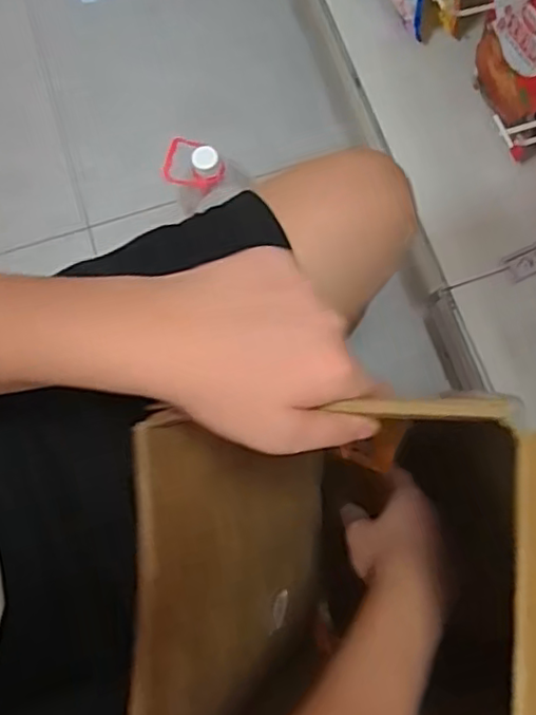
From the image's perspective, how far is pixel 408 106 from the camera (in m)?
1.172

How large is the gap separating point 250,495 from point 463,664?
0.647 feet

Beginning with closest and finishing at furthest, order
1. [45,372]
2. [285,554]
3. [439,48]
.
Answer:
[45,372]
[285,554]
[439,48]

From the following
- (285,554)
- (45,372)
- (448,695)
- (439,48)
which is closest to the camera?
(45,372)

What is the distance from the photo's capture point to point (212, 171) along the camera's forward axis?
2.627 ft

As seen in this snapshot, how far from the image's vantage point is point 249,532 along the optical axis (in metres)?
0.515

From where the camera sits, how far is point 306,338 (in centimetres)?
32.1

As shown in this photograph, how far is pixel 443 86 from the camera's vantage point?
111.3 cm

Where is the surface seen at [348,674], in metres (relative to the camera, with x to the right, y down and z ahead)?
(0.049, 0.181, 0.383)

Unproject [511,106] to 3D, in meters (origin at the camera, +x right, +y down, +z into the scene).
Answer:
(0.345, -0.357, 0.867)

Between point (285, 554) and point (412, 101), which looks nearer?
point (285, 554)

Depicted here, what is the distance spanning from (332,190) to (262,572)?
30.7 cm

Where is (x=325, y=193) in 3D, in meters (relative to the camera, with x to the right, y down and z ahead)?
(0.046, -0.128, 0.499)

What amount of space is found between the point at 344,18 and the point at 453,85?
256 mm

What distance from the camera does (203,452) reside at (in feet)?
1.484

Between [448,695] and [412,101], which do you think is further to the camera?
[412,101]

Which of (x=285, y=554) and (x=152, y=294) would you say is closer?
(x=152, y=294)

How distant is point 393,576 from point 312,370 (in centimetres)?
20.8

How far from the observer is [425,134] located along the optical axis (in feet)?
3.906

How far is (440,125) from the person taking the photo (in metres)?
1.164

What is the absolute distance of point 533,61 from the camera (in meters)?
0.793

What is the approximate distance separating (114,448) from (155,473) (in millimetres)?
102

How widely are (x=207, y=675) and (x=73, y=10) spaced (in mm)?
2081
